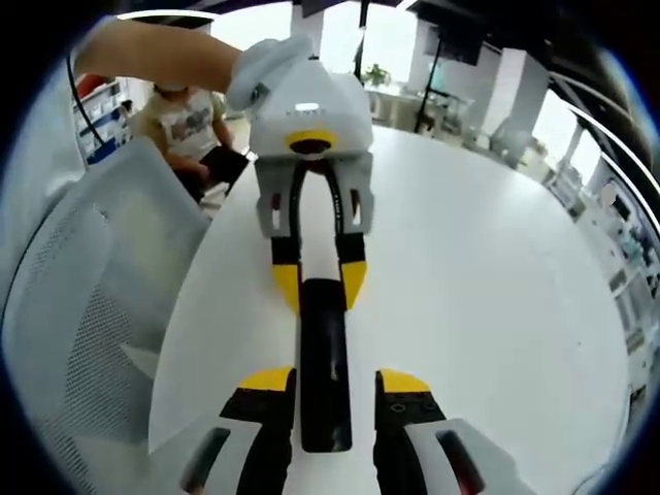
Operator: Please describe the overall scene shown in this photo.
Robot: Two grippers face each other above a smooth table, with a dark, elongated object between them. A gloved hand is on the far gripper, and a person is seated to the left. The background is a bright indoor workspace with large windows.
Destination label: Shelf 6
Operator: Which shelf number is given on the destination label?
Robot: The destination label gives shelf number 6.
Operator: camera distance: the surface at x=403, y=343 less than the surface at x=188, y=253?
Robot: Yes
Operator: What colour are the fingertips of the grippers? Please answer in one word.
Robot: Yellow
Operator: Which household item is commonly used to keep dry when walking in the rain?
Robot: An umbrella
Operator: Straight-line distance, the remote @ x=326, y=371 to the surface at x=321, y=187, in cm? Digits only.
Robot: 26.0
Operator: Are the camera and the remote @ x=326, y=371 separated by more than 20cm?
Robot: No
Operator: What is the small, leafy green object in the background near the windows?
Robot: A plant
